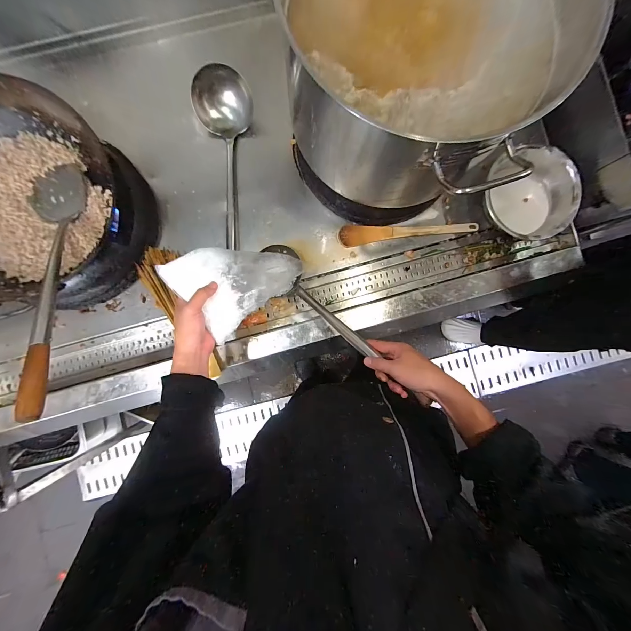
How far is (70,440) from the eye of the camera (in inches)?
39.98

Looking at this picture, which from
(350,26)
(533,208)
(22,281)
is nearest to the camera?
(350,26)

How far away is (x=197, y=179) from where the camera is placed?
650 mm

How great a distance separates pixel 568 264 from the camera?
63.2cm

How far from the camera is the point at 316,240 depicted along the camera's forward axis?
2.160ft

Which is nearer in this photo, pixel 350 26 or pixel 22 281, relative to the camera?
pixel 350 26

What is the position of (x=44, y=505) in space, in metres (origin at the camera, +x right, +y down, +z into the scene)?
(-1.546, 1.082, 1.547)

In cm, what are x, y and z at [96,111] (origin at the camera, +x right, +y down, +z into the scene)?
(-52.6, -49.0, 65.3)

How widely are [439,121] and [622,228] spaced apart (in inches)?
49.05

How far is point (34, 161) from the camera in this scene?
21.10 inches

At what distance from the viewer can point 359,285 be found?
2.240 ft

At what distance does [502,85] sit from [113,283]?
791 mm

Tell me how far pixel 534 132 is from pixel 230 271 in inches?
30.73

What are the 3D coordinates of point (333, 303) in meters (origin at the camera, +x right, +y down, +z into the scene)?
(0.044, -0.030, 0.680)

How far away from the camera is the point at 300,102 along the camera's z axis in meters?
0.439

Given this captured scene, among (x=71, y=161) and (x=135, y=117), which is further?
(x=135, y=117)

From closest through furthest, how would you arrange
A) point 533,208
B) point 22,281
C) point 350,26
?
1. point 350,26
2. point 22,281
3. point 533,208

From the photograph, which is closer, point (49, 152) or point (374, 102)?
point (374, 102)

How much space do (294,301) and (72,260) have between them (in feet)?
1.504

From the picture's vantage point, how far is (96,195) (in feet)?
1.800

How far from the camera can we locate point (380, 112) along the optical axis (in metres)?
0.392

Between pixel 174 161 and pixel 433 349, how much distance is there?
52.54 inches

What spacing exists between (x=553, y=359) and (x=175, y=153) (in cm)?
182.9
